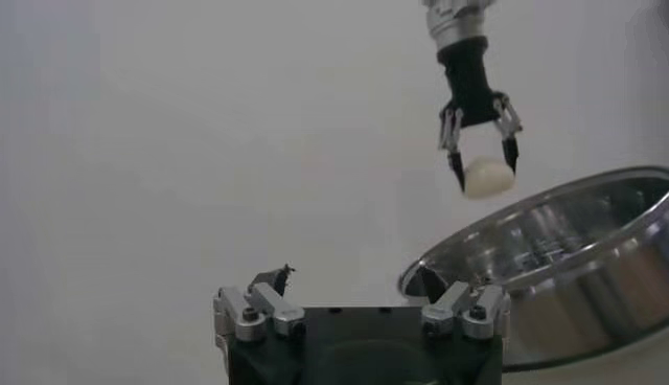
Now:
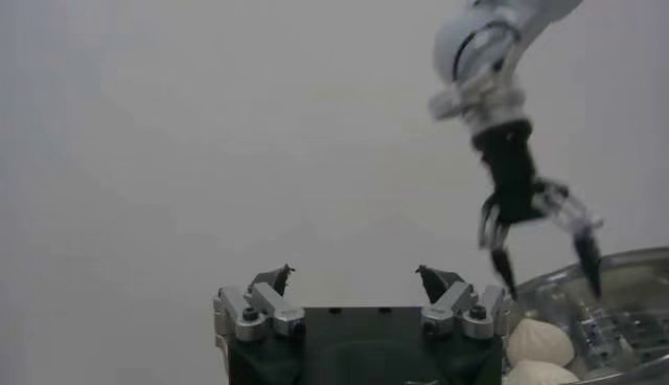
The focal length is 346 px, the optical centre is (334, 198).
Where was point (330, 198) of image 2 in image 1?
[302, 148]
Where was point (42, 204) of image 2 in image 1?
[1, 162]
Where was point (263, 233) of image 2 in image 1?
[236, 185]
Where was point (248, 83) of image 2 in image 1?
[211, 31]
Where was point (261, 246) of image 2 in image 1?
[235, 198]
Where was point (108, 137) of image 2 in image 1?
[66, 91]
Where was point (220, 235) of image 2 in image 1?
[192, 189]
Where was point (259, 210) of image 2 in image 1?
[231, 163]
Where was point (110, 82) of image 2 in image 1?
[62, 30]
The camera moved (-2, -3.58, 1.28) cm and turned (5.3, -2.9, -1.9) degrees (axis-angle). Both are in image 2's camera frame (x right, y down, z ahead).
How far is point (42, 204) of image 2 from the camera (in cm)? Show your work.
In image 1: (1, 162)
Lens distortion: small
Corrected for the turn = (1, 162) rotated by (-5.3, 2.9, 1.9) degrees = (36, 185)
Disparity in y = 185 - 204 = -19 px
Pixels from centre = 185 - 198 = -13 px
Depth = (focal length × move down - pixels from centre × move ahead) / disparity = (346 × (-3.58) - (-13) × 1.28) / (-19) = (-1238.68 - (-16.64)) / (-19) = -1222.04 / (-19) = 64.3 cm
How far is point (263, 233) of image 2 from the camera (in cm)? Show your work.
In image 1: (236, 185)
Lens distortion: small
Corrected for the turn = (236, 185) rotated by (-5.3, 2.9, 1.9) degrees = (255, 214)
Disparity in y = 214 - 233 = -19 px
Pixels from centre = 214 - 198 = 16 px
Depth = (focal length × move down - pixels from centre × move ahead) / disparity = (346 × (-3.58) - 16 × 1.28) / (-19) = (-1238.68 - 20.48) / (-19) = -1259.16 / (-19) = 66.3 cm
